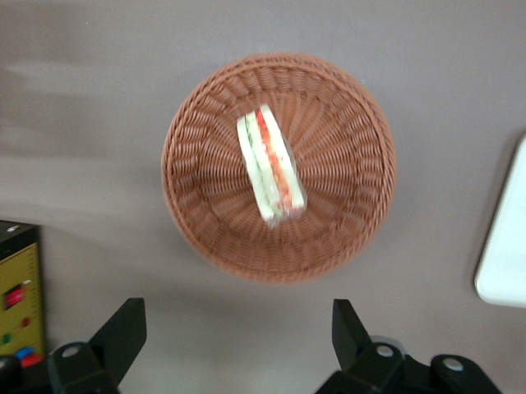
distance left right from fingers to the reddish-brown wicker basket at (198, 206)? Left 3.1 inches.
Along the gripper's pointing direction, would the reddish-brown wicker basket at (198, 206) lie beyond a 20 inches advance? No.
